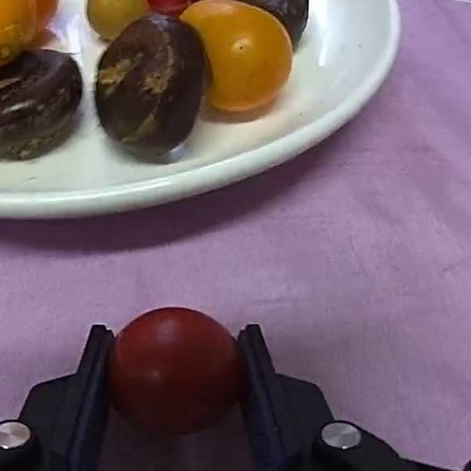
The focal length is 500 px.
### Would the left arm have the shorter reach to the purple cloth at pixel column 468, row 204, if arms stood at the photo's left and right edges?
no

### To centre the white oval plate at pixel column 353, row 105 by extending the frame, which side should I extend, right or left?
right

